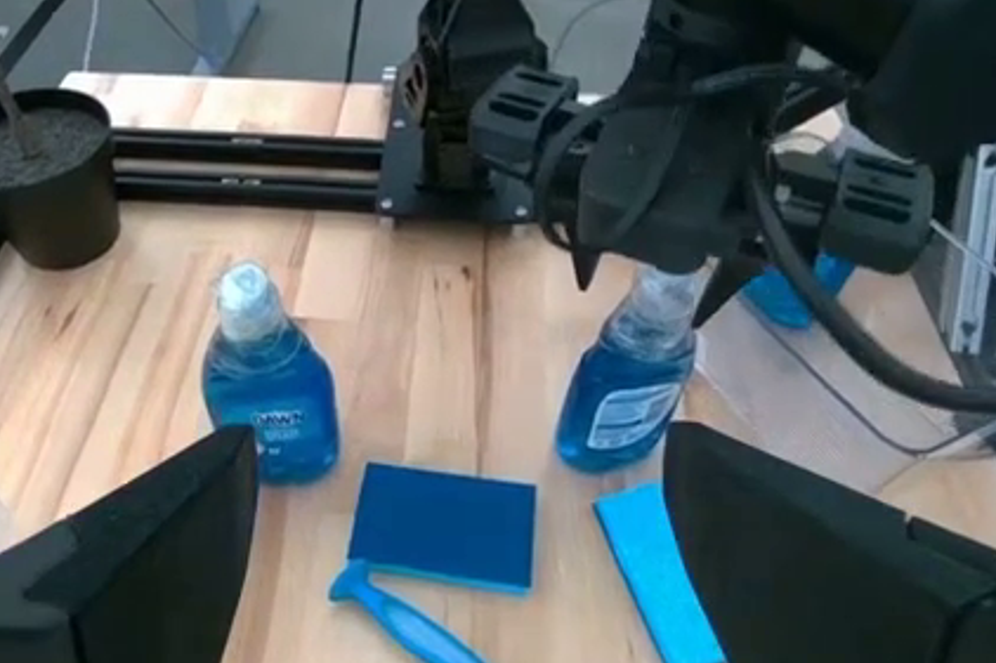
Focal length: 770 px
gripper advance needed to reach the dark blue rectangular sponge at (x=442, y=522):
28 centimeters.
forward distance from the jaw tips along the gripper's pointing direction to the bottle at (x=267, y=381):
27 centimeters.
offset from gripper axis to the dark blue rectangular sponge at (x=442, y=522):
Right by 1 centimeter; down by 20 centimeters.
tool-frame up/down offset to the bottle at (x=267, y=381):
The gripper should go 10 centimeters down.
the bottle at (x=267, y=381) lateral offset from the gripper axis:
Left by 8 centimeters.
